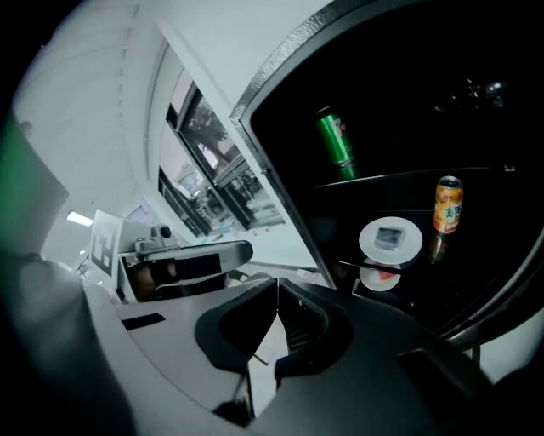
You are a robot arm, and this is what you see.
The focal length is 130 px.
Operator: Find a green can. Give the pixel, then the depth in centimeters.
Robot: <337, 140>, 21.7cm
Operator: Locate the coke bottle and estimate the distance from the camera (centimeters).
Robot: I'd need a view that shows the coke bottle, and this one doesn't.
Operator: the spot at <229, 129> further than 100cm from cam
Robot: No.
